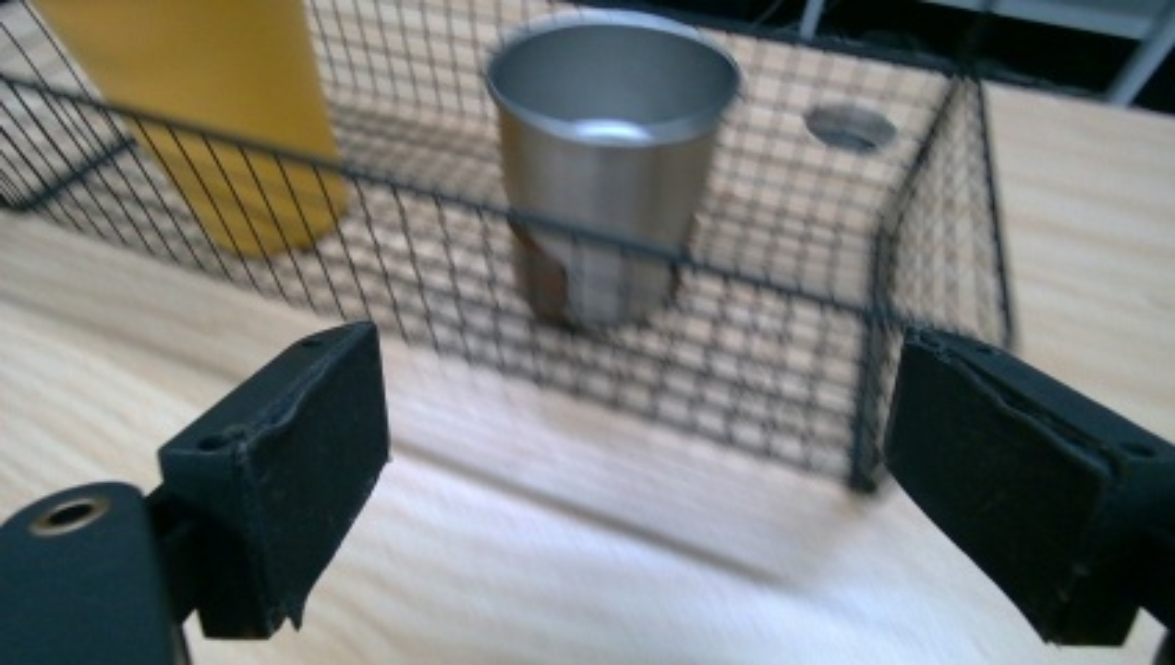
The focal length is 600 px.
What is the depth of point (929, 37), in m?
1.783
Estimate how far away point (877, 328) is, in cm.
23.1
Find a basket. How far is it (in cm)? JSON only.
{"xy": [843, 253], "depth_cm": 26.0}
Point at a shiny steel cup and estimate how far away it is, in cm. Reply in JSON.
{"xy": [613, 84], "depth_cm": 22.5}
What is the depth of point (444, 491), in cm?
18.6
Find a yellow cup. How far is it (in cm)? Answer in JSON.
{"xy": [200, 62], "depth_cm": 18.4}
